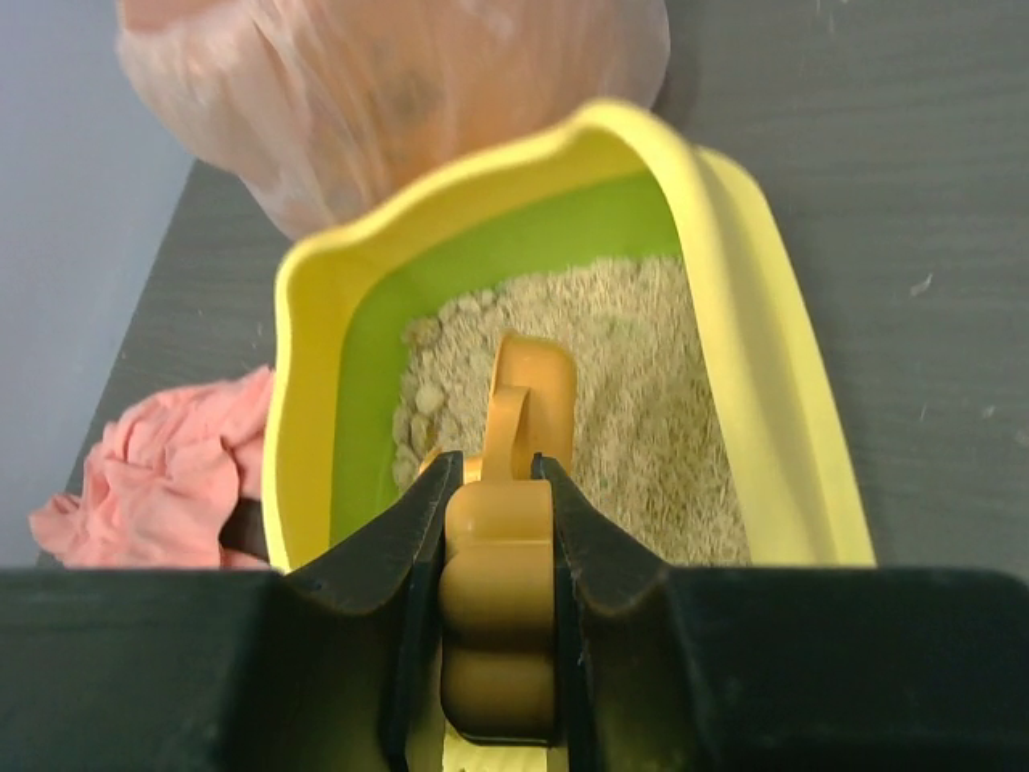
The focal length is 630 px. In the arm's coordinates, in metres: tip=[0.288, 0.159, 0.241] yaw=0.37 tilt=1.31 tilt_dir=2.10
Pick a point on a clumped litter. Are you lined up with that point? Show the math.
Clumped litter: at (651, 467)
Spot straight below the gripper: (715, 569)
Error right in the picture ≈ -0.027 m
Error up in the picture ≈ 0.057 m
Picture right, in the arm's axes = (cos(yaw), sin(yaw)) = (cos(0.37), sin(0.37)) = (0.932, 0.362)
Picture up, in the arm's axes = (-sin(yaw), cos(yaw)) = (-0.362, 0.932)
Move = error right · picture right + error up · picture up = -0.027 · (0.932, 0.362) + 0.057 · (-0.362, 0.932) = (-0.046, 0.043) m
New position = tip + move = (0.288, 0.159) + (-0.046, 0.043) = (0.242, 0.202) m
Distance to move = √((-0.046)² + 0.043²) = 0.063 m
Lined up (within 0.02 m)? 0.063 ≥ 0.02, so no
